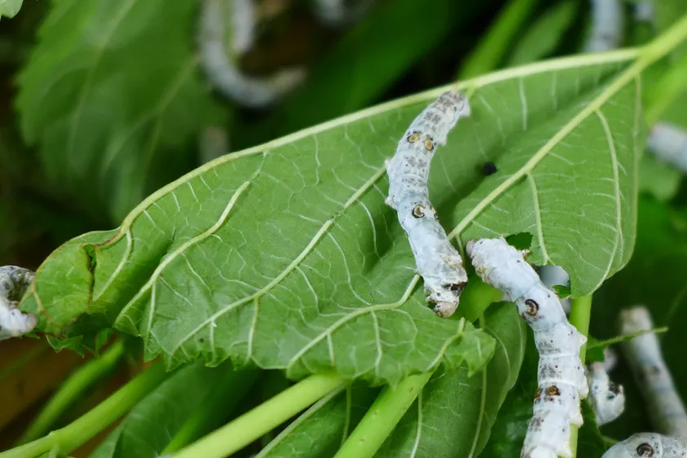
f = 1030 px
In camera coordinates, the large green leaf located at [340, 238] has a depth of 8.0 inches.
